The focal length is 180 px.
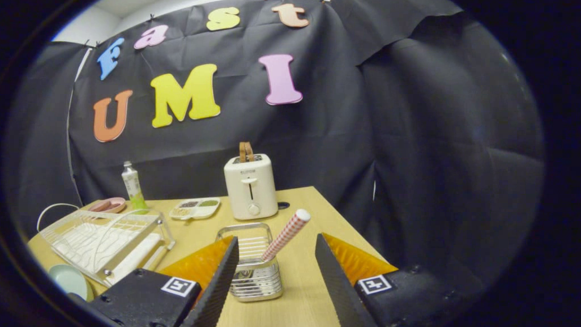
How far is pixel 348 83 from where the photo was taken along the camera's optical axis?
790 millimetres

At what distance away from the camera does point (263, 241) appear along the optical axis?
1.072 ft

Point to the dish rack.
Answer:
(102, 238)

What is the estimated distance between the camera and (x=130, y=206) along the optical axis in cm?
52.6

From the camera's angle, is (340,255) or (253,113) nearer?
(340,255)

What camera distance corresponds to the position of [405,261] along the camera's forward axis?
556 millimetres

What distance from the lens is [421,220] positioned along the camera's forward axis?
517mm

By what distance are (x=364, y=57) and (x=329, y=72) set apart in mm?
209

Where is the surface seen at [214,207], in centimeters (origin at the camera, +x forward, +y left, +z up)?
(52.7, 23.7, -16.0)

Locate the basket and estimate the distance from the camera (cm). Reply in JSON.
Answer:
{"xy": [253, 272], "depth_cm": 17.9}

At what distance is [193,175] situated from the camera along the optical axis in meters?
0.72

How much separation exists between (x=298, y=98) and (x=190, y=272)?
81.6 cm

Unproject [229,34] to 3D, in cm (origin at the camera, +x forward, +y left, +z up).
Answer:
(66.9, 29.9, 77.2)

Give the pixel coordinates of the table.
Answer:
(306, 309)

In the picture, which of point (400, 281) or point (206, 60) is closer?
point (400, 281)

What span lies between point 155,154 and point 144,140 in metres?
0.11

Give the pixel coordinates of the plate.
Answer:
[69, 279]

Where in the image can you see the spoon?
(286, 235)

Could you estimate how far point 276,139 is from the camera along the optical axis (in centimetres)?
78.2

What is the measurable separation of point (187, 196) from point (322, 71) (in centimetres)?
93.4

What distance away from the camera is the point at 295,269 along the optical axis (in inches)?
9.99

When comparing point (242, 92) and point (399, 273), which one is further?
point (242, 92)
